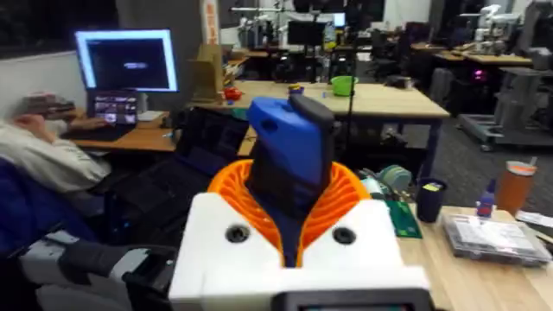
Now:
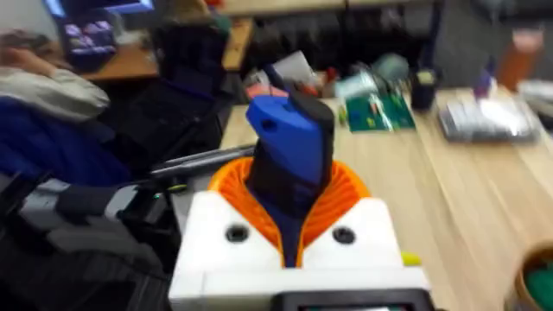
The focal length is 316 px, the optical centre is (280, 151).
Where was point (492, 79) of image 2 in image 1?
[493, 200]
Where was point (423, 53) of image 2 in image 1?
[421, 171]
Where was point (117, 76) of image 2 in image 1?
[132, 148]
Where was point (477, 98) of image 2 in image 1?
[480, 216]
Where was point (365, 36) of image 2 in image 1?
[368, 146]
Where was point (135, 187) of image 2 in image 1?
[146, 251]
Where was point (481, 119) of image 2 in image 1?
[487, 236]
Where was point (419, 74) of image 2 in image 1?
[425, 185]
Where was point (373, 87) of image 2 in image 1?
[379, 192]
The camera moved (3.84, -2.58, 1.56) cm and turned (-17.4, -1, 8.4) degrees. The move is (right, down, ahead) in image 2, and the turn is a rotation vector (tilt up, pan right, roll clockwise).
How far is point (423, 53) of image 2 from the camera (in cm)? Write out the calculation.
Match in image 1: (421, 171)
Lens distortion: small
Without the rotation = (421, 171) rotated by (17.4, 1, -8.4) degrees = (427, 51)
Parallax in x = 427 − 423 = 4 px, too small to triangulate
Depth ≈ 199.1 cm
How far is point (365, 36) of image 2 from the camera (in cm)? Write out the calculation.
Match in image 1: (368, 146)
Lens distortion: small
Without the rotation = (368, 146) rotated by (17.4, 1, -8.4) degrees = (370, 32)
Parallax in x = 370 − 365 = 5 px, too small to triangulate
Depth ≈ 197.1 cm
